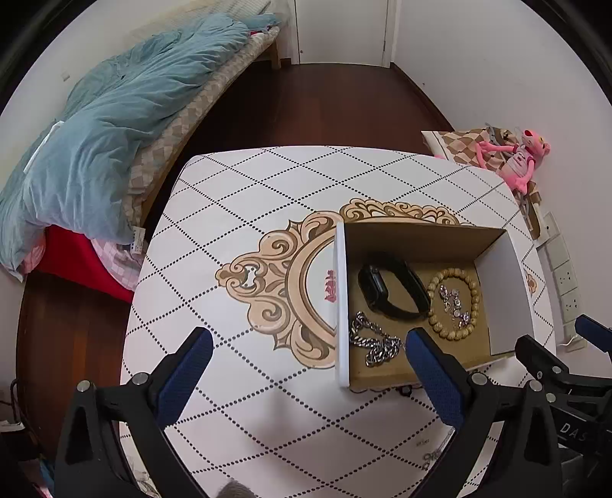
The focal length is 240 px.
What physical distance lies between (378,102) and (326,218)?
145.4cm

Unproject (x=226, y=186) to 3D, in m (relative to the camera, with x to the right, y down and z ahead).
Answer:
(-0.113, -0.103, 0.302)

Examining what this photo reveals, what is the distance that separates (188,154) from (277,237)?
113.0cm

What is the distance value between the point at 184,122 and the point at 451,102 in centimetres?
133.9

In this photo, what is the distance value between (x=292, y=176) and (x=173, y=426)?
0.338m

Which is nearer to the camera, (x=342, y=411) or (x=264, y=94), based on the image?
(x=342, y=411)

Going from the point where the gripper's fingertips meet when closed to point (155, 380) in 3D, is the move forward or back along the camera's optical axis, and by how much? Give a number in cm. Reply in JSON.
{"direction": "back", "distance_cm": 6.6}

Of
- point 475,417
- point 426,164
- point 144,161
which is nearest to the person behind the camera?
point 475,417

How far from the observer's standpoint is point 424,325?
0.679ft

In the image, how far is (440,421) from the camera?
0.163 m

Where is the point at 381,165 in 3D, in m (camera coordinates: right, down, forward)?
(0.107, -0.137, 0.309)

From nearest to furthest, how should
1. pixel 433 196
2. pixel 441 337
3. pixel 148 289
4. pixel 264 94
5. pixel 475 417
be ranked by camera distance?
1. pixel 475 417
2. pixel 441 337
3. pixel 148 289
4. pixel 433 196
5. pixel 264 94

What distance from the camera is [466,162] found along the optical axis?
2.053 feet

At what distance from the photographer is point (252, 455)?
0.159 meters

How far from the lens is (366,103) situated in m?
1.237

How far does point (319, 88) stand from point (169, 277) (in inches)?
66.59

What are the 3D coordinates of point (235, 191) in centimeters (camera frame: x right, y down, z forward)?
(-9.7, -9.3, 29.7)

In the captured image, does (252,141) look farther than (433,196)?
Yes

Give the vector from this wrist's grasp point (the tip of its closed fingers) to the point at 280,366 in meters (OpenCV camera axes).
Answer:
(-0.024, 0.063, 0.069)

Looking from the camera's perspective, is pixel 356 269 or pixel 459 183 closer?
pixel 356 269

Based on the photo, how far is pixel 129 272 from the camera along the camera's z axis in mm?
356

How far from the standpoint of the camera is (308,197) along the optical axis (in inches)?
11.21

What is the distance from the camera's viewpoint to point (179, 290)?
0.236m

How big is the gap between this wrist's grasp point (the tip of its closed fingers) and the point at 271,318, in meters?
0.099

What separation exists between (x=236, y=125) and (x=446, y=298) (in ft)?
4.447

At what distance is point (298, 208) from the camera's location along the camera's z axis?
0.912 feet

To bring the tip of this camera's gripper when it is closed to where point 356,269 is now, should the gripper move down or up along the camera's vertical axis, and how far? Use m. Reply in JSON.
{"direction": "up", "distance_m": 0.025}
